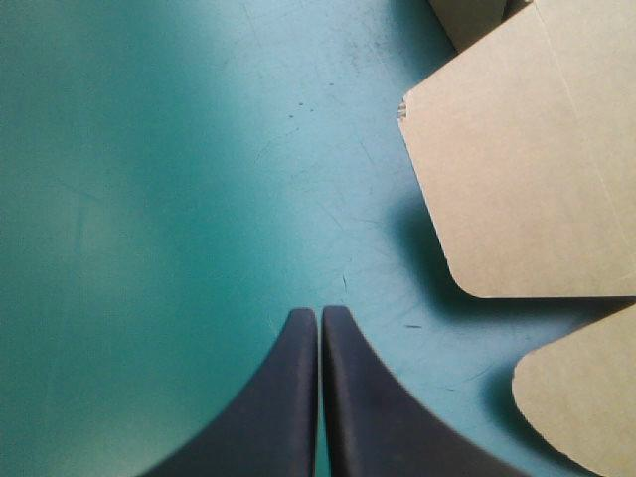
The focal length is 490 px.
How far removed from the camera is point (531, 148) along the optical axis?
0.248 m

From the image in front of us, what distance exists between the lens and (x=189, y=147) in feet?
1.187

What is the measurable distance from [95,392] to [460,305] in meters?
0.226

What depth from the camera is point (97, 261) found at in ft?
1.083

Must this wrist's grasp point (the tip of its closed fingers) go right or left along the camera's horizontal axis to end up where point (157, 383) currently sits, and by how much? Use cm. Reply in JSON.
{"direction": "left", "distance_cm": 9.5}

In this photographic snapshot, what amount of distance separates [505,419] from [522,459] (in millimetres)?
21

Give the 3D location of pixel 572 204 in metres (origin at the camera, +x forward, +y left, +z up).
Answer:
(0.244, -0.127, 0.005)

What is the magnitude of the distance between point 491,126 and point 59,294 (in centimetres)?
28.3

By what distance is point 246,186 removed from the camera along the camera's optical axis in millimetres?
346

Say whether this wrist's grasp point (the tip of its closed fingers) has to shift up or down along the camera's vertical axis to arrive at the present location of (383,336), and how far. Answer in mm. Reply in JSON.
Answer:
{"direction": "down", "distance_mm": 43}

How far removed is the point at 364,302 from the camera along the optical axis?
30.7 cm

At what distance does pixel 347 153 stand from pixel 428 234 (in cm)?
8.2

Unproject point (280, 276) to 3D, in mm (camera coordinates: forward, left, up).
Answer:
(317, 21, -41)

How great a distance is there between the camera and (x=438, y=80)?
0.866 ft

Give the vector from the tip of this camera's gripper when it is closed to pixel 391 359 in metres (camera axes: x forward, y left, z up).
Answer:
(0.174, -0.044, -0.055)

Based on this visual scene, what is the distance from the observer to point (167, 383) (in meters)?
0.296

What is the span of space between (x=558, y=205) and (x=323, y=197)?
0.148 meters

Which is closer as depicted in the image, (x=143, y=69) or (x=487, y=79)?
(x=487, y=79)

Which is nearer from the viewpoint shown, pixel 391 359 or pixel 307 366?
pixel 307 366

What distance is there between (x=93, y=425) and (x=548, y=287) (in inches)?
10.39

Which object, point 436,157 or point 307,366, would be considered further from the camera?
point 436,157

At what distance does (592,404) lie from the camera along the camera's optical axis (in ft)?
0.820

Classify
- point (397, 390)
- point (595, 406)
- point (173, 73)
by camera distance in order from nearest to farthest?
point (397, 390) → point (595, 406) → point (173, 73)

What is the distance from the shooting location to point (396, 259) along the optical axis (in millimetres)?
318

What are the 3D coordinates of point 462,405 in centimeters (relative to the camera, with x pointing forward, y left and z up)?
(28.1, -8.4, -10.9)

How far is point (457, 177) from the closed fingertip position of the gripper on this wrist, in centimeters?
16.9

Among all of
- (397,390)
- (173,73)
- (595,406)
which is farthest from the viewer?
(173,73)
